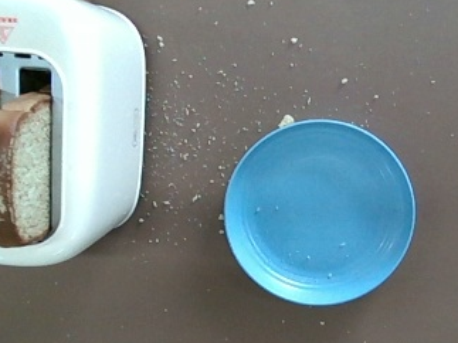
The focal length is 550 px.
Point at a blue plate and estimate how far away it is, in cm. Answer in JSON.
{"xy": [318, 211], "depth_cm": 58.4}
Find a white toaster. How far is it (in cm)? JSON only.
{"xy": [102, 111], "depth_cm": 44.7}
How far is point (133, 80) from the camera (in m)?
0.522
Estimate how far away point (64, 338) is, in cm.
61.9
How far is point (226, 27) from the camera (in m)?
0.560
